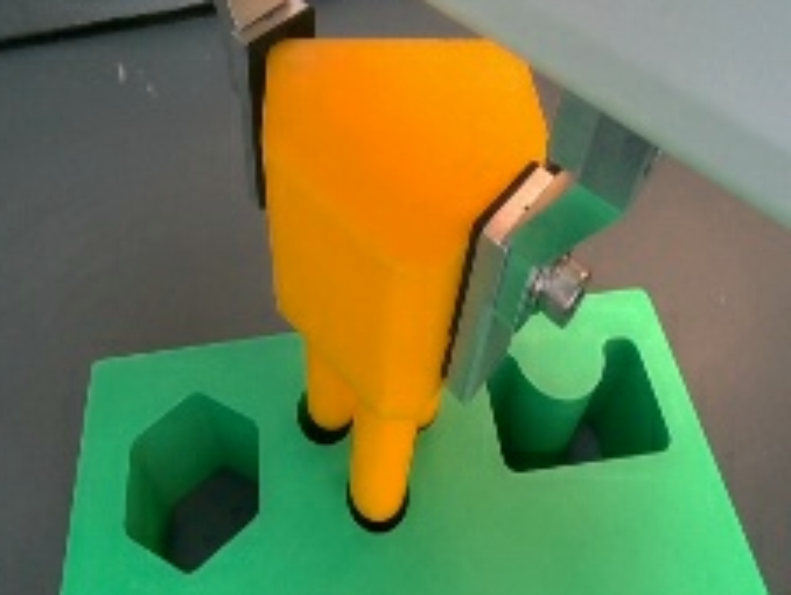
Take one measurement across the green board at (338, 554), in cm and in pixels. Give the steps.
Real span ≈ 22.8 cm
Edges: (68, 554), (750, 554)
Span in pixels = 750 - 68 = 682 px
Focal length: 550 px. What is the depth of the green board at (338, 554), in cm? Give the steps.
Distance from the camera = focal length · real span / span in pixels = 550 · 22.8 / 682 = 18.4 cm
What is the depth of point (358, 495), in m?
0.181
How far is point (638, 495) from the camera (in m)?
0.188
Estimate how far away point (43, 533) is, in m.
0.242
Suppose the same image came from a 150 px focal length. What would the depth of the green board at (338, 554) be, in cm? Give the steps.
Distance from the camera = focal length · real span / span in pixels = 150 · 22.8 / 682 = 5.0 cm
